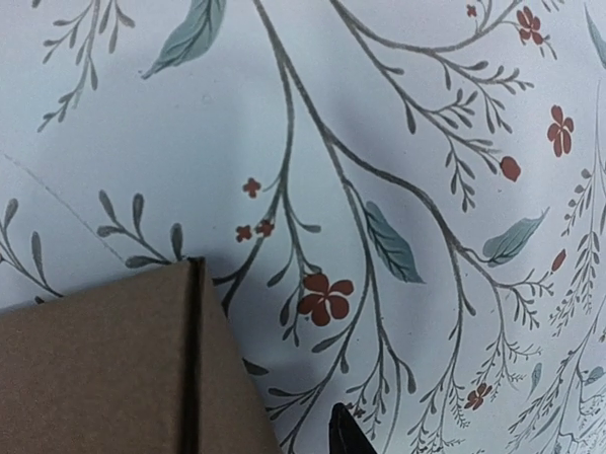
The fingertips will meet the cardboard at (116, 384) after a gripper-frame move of three centimetres to the left, five centimetres up and three centimetres back.
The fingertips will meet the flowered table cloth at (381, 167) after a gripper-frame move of two centimetres to the right, seven centimetres up and two centimetres forward.
